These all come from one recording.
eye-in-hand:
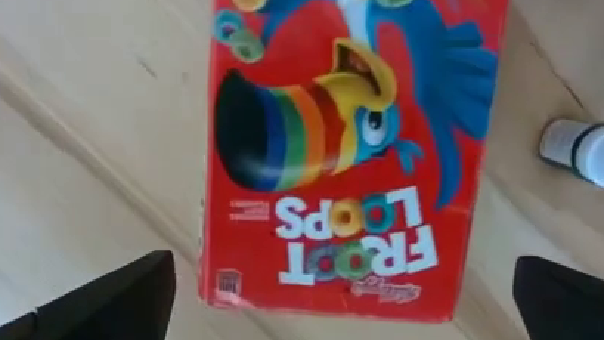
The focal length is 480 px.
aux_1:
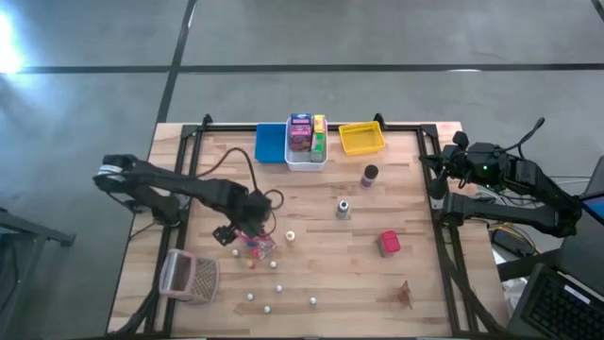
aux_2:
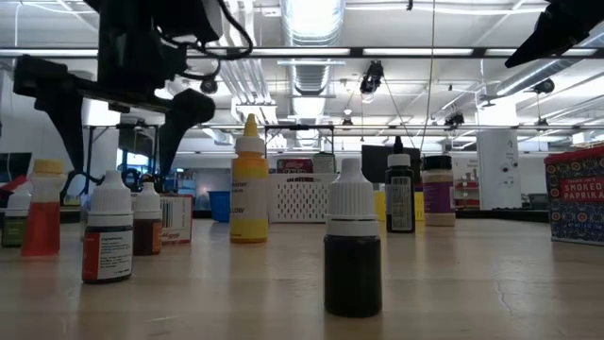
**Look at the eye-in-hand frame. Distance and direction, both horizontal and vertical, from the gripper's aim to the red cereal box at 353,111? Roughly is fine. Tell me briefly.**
0 centimetres right and 3 centimetres up.

